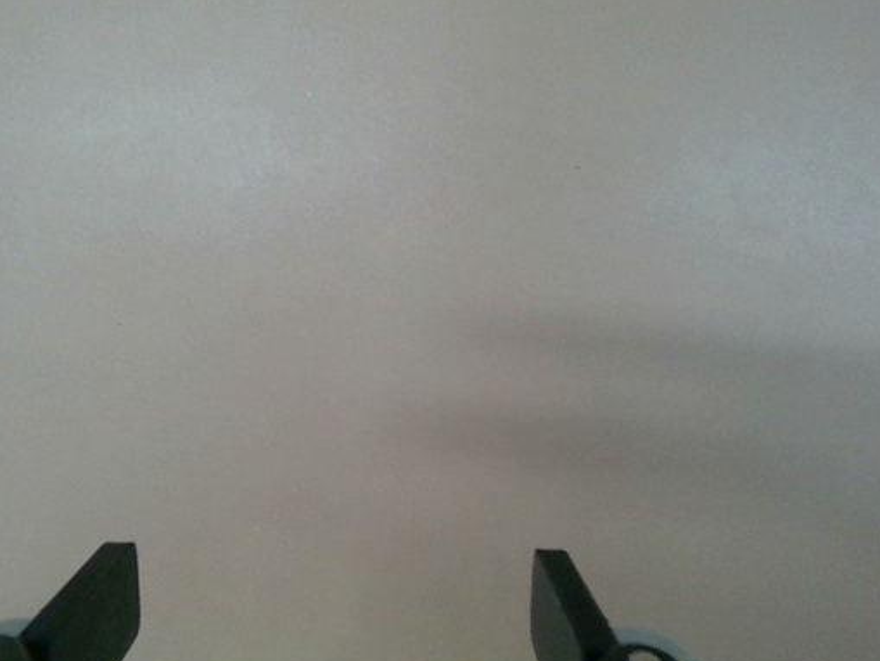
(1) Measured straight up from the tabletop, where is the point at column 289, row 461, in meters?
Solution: 0.000
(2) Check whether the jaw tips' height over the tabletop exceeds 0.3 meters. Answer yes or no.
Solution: yes
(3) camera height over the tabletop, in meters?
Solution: 0.609
